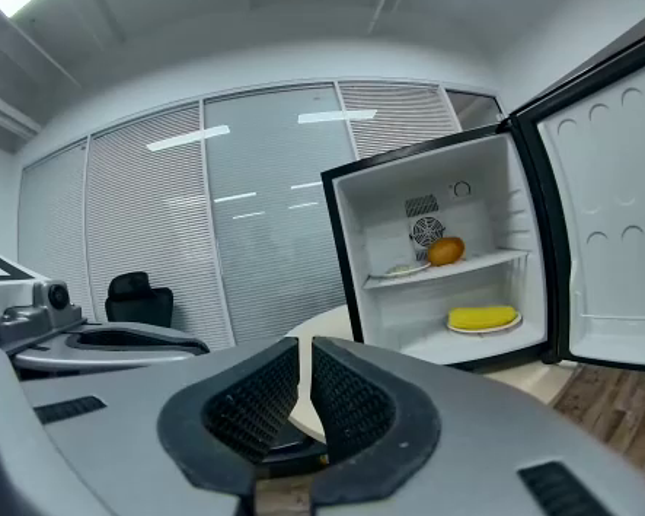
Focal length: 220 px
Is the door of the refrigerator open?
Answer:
Yes, the refrigerator door is open.
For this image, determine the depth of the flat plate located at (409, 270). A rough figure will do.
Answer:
About 0.5 metres from the camera.
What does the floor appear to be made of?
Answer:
The floor appears to be made of wood or a wood-look laminate.
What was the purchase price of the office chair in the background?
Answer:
The photo cannot show that.
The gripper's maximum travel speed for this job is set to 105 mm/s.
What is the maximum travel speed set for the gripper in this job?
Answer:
105 mm/s.
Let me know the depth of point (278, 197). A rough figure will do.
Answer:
I'd estimate 1.4 metres.
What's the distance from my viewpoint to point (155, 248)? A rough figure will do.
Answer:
Looks like 1.3 metres.
